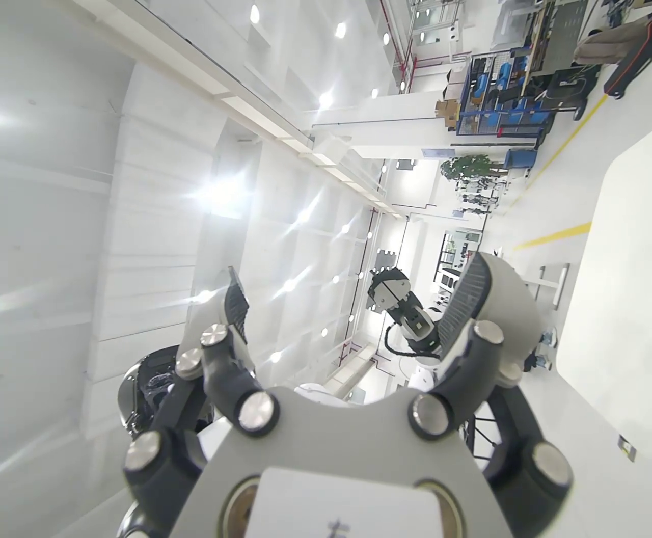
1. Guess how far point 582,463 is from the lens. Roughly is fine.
1.39 meters.
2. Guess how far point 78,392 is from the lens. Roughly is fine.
3.05 meters.
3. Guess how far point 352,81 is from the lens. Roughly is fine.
5.65 meters.
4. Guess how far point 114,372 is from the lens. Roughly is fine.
3.20 meters.
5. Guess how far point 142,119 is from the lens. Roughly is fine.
2.91 meters.
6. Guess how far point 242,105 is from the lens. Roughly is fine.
3.38 meters.
